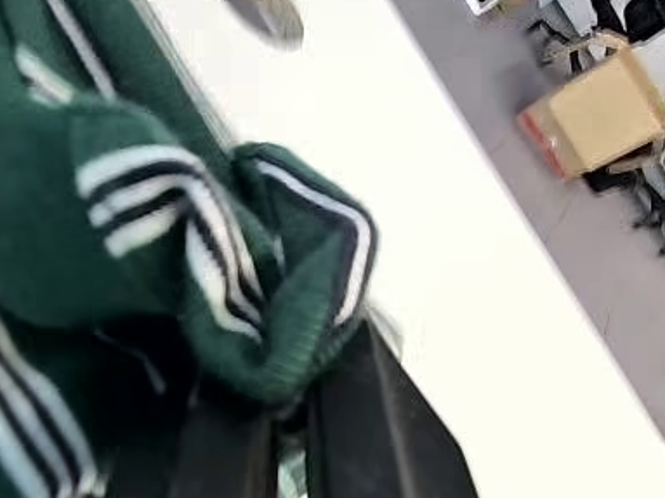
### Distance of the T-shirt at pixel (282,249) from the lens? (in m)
0.074 m

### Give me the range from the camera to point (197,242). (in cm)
6.6 cm

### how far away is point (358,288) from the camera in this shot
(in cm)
7.0 cm

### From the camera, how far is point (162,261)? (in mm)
71 mm

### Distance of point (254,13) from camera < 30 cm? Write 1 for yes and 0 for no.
1

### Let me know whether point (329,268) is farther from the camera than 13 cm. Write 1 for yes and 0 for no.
0

